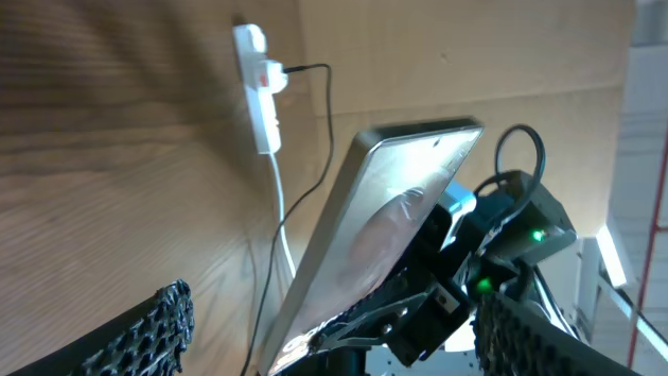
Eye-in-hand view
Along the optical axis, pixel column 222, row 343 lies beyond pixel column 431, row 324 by 208 millimeters.
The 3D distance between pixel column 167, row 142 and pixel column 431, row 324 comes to 308 millimeters.
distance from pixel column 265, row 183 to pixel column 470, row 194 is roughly 462 millimeters
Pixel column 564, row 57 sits 819 millimeters from the camera.
